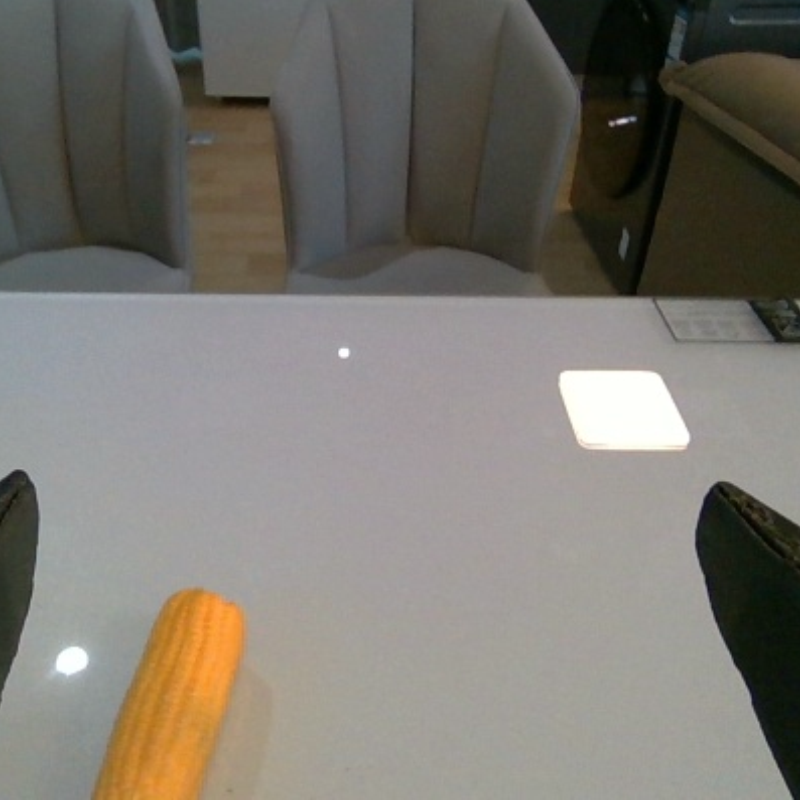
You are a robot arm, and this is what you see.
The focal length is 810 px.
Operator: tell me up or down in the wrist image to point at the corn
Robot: down
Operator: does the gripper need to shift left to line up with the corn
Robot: yes
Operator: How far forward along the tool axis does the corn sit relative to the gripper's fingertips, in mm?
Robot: 166 mm
